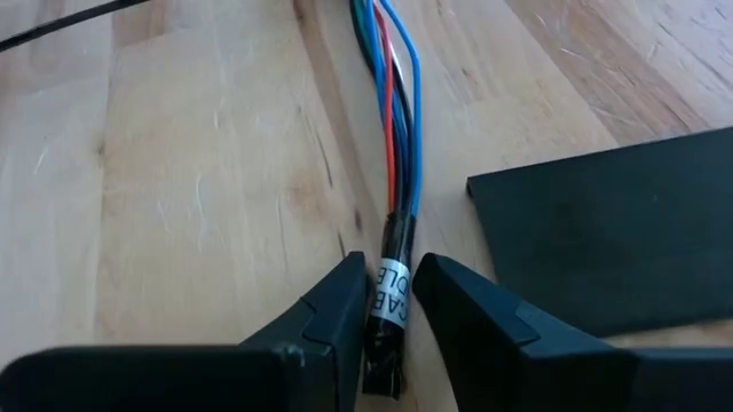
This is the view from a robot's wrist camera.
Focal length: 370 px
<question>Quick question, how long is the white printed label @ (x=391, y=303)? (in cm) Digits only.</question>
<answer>1.5</answer>
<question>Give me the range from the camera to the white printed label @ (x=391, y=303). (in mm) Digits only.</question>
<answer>96</answer>
